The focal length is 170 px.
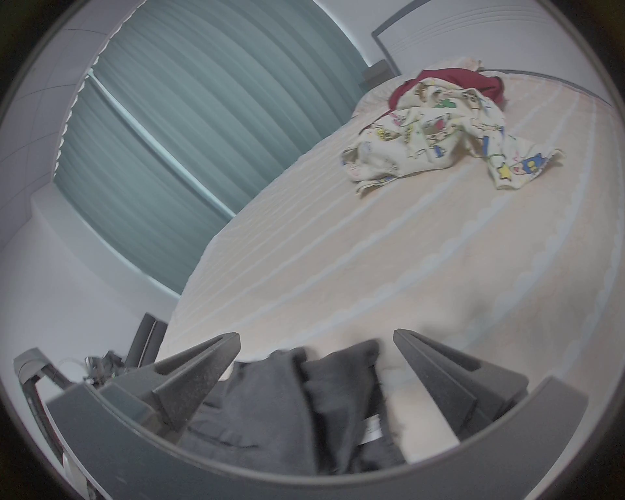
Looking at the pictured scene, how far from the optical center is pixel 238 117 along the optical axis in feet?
3.43

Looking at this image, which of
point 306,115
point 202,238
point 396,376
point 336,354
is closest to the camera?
point 396,376

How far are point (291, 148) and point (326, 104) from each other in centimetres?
47.0

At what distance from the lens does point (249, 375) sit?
0.608ft

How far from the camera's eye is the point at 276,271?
13.14 inches

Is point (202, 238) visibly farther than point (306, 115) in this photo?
Yes

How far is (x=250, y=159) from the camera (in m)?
1.27

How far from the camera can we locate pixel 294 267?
30.1 centimetres

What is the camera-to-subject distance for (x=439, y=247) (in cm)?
15.5

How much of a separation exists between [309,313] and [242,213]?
3.496 ft

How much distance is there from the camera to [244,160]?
4.130 ft

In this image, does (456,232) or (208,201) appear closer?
(456,232)

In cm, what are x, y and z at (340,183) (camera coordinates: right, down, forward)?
(7.0, -16.6, 40.1)

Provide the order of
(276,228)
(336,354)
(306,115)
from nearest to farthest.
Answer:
(336,354), (276,228), (306,115)

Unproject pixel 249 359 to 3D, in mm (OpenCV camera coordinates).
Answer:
(-99, 171, 227)

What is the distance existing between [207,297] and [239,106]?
138.0cm

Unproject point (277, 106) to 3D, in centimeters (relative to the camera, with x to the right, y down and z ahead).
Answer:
(-27.5, -111.9, 105.9)

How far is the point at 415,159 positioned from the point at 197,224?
1.86m

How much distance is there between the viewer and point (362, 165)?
0.995ft

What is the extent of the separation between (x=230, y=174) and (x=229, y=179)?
4.8 centimetres

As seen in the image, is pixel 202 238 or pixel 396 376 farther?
pixel 202 238

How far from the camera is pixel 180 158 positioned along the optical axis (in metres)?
1.11

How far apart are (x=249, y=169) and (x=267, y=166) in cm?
16.0
